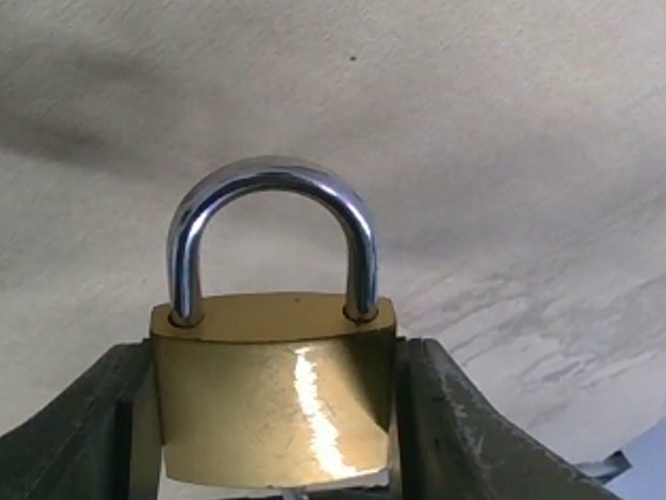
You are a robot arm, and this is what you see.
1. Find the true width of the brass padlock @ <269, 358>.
~37 mm
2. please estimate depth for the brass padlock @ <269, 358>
~134 mm
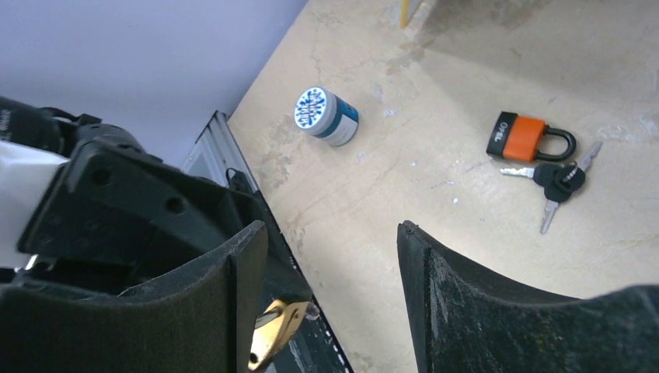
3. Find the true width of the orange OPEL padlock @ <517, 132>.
~41 mm
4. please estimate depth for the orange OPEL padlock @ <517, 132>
~324 mm
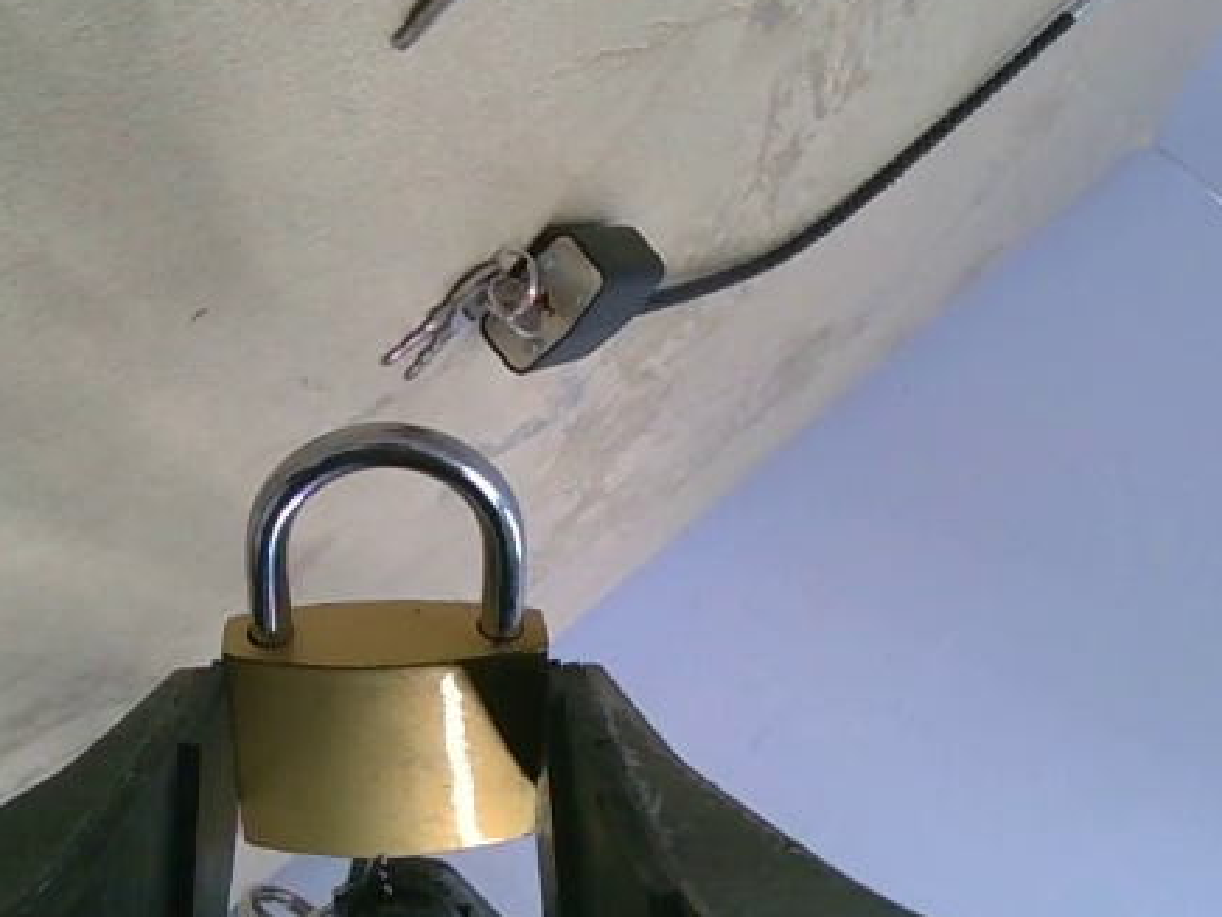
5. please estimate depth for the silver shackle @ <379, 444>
~123 mm
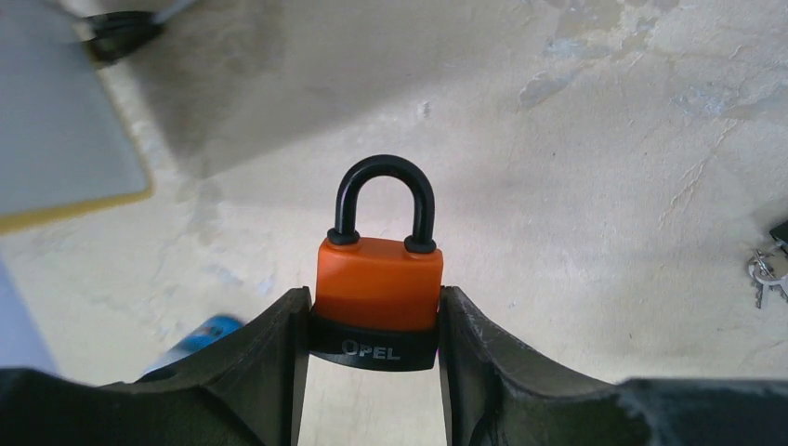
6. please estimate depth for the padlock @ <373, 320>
~131 mm
